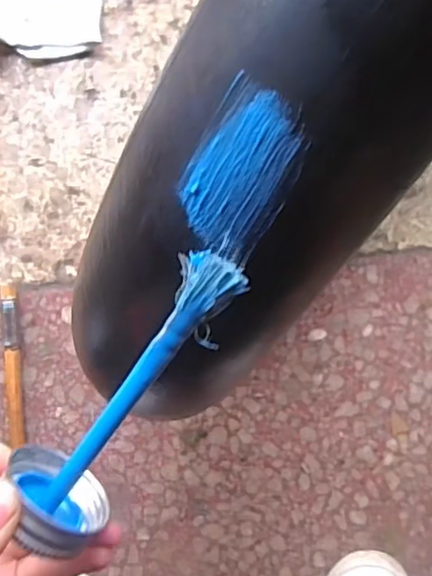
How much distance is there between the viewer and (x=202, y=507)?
0.572m

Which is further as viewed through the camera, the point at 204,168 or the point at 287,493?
the point at 287,493

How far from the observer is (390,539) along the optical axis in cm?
58.9

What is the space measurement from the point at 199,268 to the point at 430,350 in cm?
48.5

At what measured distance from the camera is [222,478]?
1.886ft

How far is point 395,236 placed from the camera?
2.001 ft

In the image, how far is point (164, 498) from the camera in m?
0.569

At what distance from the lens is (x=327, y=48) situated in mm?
152

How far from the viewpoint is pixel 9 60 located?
576mm

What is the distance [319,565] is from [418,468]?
137mm

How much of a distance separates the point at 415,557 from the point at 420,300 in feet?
0.825

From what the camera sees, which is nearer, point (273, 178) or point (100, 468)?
point (273, 178)

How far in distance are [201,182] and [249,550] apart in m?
0.495

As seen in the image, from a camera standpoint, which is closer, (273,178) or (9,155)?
(273,178)

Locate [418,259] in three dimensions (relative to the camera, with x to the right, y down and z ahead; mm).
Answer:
(197, -27, 610)

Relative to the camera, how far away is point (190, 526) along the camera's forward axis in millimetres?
569

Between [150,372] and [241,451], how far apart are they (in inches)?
16.74

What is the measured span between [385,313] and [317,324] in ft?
0.223

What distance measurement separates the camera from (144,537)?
56.7 cm

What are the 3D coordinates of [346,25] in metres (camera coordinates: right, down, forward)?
(0.031, -0.063, 0.150)

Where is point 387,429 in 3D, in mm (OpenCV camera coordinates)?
(166, 140, 594)
